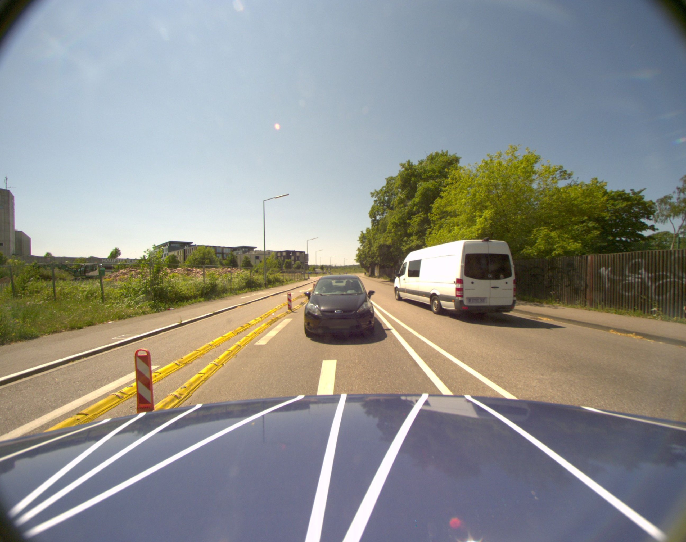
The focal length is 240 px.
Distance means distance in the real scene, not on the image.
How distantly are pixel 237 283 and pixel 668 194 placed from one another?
7891cm

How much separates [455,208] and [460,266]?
8.57m

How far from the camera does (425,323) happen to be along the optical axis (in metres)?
7.81

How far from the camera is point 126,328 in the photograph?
743 centimetres

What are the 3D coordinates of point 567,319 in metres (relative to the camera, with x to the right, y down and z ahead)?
(7.54, 1.52, 8.12)

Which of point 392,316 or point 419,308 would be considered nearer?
point 392,316

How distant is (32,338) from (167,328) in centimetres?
259

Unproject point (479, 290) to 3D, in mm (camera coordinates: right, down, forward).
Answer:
(3657, 456, 6490)

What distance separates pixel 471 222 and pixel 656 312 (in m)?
7.50

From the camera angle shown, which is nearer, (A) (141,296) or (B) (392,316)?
(B) (392,316)

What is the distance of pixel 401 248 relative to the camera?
24.0 meters

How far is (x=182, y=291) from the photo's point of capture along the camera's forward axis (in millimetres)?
11827

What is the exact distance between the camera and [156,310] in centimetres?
961

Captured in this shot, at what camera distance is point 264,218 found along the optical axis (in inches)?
888

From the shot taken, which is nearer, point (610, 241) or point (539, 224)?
point (539, 224)

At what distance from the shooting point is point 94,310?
9286 millimetres

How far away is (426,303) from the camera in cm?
942

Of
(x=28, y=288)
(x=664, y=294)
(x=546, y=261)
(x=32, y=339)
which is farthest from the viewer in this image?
(x=28, y=288)

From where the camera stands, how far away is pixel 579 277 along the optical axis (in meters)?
9.54

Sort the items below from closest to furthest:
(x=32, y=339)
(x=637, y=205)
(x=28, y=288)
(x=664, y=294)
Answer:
(x=32, y=339) < (x=664, y=294) < (x=28, y=288) < (x=637, y=205)

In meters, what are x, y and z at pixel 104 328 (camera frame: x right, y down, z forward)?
(-7.32, 1.67, 7.35)

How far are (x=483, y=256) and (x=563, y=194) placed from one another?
8.31 metres

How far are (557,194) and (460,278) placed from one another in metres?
8.67
